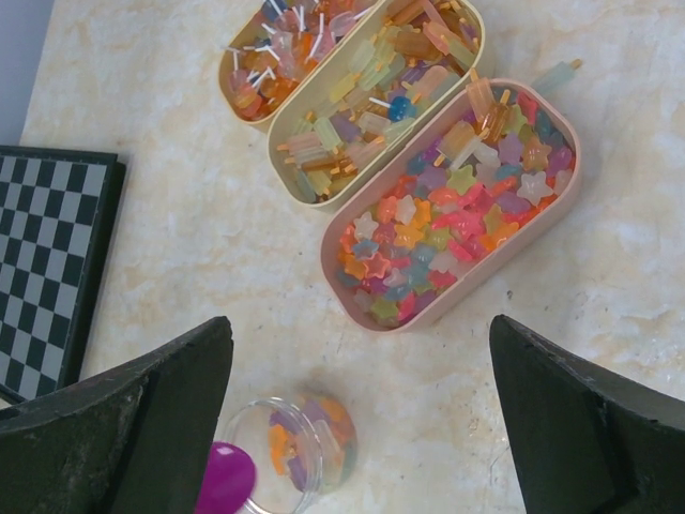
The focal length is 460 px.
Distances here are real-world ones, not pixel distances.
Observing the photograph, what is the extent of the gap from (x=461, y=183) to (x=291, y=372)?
0.211 metres

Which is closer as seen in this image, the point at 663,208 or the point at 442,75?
the point at 663,208

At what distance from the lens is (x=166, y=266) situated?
0.500 meters

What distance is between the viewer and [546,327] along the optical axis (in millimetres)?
296

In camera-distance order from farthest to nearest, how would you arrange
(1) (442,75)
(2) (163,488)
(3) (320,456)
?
1. (1) (442,75)
2. (3) (320,456)
3. (2) (163,488)

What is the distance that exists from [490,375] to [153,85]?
49.4 cm

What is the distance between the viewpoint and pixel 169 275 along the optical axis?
19.49 inches

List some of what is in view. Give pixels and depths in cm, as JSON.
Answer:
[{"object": "candies", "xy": [454, 208], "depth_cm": 32.3}]

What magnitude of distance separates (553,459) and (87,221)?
0.572 m

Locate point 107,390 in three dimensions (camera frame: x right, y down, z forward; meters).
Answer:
(-0.044, 0.025, 0.088)

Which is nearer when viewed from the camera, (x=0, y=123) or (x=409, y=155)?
(x=409, y=155)

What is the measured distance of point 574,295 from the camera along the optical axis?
11.42 inches

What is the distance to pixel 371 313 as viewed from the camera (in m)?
0.340

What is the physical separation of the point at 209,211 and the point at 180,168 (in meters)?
0.071

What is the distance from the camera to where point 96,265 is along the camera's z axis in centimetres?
54.6

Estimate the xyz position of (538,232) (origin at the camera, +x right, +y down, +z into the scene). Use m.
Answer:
(0.128, -0.016, 0.294)

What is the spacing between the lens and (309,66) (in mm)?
378

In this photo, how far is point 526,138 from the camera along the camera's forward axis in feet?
0.953
